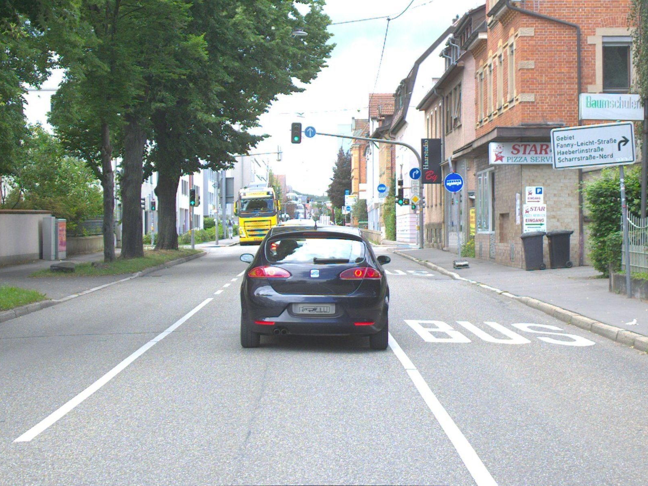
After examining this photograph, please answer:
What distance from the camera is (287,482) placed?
26.4ft

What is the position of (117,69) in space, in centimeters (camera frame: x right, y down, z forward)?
(-582, -484, 3908)

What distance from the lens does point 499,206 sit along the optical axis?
46414 mm

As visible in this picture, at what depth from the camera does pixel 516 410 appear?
11296mm

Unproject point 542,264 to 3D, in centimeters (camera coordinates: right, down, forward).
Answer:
(608, 59, 3856)

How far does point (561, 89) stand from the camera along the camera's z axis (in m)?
39.4

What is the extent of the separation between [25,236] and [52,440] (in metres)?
37.5

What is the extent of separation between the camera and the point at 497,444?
31.3 ft

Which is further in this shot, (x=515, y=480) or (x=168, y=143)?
(x=168, y=143)

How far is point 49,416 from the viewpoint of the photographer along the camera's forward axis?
11.0 metres

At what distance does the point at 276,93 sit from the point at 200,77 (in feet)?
43.7

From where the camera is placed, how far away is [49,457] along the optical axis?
903 centimetres

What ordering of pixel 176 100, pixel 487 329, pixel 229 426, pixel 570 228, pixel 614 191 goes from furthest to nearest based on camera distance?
pixel 176 100, pixel 570 228, pixel 614 191, pixel 487 329, pixel 229 426

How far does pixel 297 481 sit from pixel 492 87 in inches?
1657

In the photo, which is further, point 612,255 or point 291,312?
point 612,255

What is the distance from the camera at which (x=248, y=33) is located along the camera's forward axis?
5498cm

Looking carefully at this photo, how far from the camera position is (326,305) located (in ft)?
49.9

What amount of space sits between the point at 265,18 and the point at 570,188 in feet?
63.7

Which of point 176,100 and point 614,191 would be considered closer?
point 614,191

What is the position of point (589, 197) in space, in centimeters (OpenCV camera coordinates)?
(755, -128, 3937)

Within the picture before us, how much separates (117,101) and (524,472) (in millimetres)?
33163

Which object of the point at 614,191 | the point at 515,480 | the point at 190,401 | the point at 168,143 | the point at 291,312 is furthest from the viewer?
the point at 168,143

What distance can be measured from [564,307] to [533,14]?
17.9 meters
